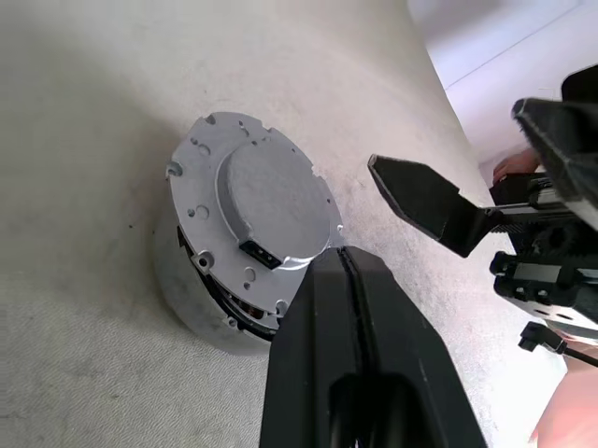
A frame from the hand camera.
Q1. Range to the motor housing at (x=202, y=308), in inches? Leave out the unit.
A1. 4.9

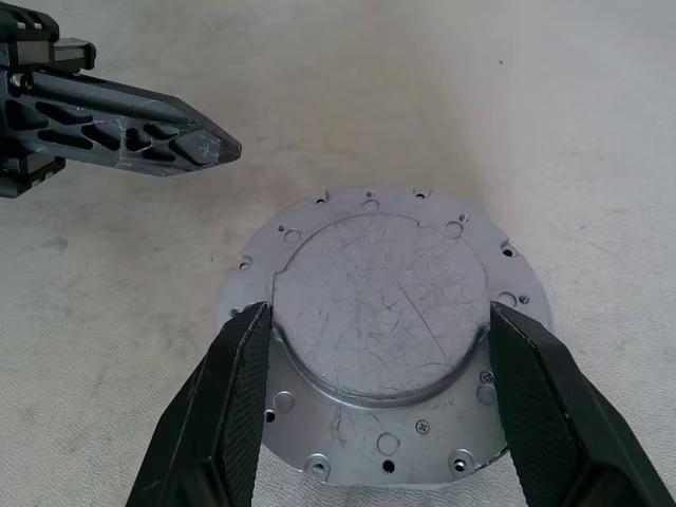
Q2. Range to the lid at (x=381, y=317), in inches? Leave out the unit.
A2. 4.0

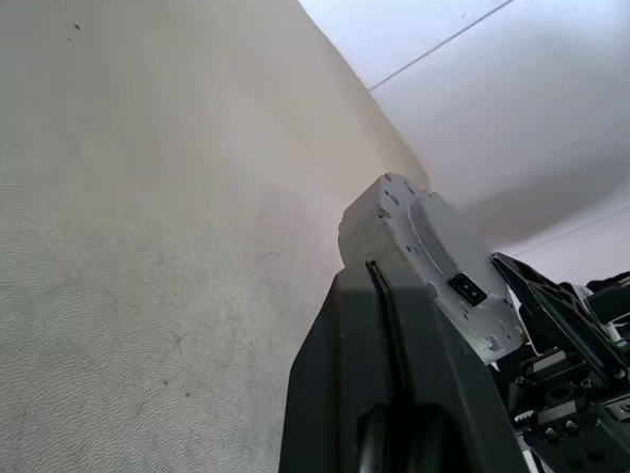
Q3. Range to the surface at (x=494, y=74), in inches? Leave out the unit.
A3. 28.7

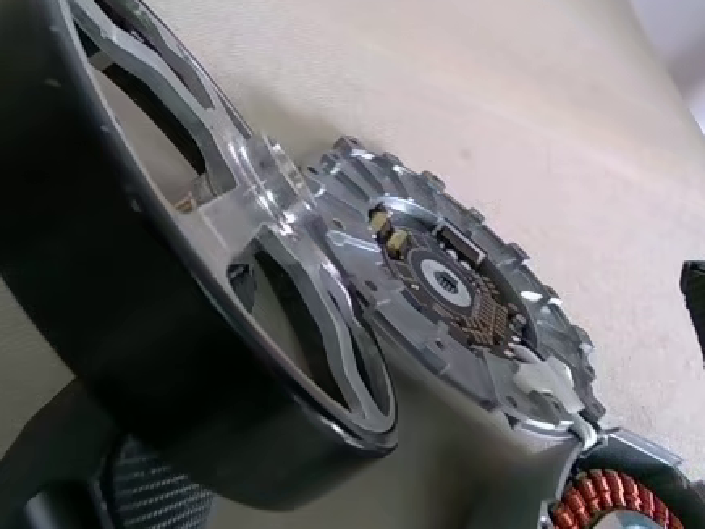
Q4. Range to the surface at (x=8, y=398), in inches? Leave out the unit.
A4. 3.7

